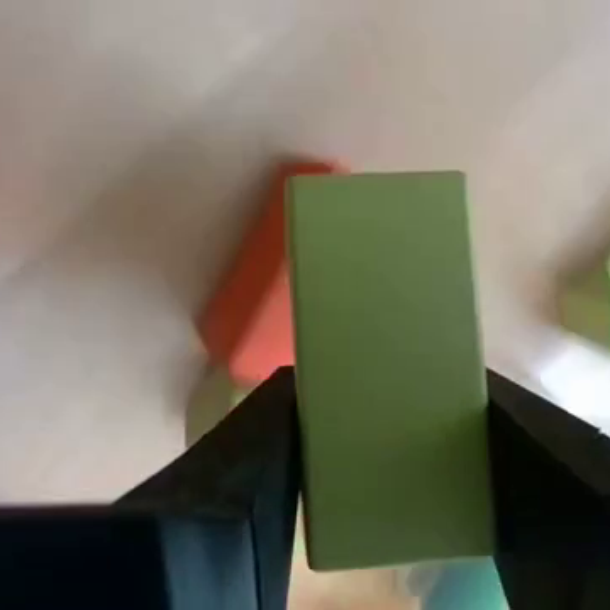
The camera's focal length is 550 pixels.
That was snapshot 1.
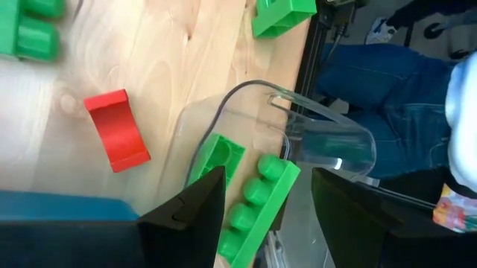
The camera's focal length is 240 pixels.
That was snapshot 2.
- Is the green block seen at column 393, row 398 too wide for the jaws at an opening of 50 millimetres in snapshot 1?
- no
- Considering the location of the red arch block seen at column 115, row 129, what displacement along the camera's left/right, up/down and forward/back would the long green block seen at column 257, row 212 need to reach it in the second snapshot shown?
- 116 millimetres to the left, 88 millimetres up, 72 millimetres back
